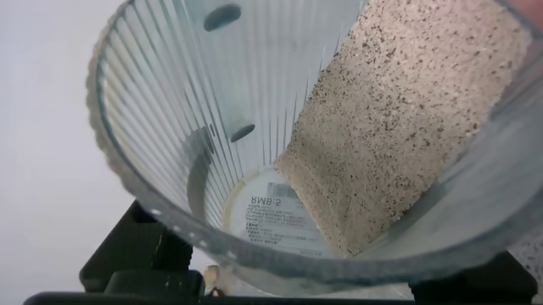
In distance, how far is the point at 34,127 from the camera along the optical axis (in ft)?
0.977

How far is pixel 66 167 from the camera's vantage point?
0.292 metres

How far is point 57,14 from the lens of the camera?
302 mm

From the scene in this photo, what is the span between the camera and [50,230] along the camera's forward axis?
28.8 cm

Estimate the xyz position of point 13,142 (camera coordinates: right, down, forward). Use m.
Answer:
(-0.278, -0.010, 0.298)

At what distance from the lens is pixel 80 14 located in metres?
0.299

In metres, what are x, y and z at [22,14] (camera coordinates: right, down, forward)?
(-0.274, -0.154, 0.305)

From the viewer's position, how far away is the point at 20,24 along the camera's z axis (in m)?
0.305

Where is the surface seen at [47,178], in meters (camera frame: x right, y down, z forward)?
(-0.236, 0.029, 0.293)

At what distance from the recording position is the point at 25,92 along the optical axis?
301 millimetres

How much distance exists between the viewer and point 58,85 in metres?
0.298

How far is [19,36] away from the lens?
30.5cm
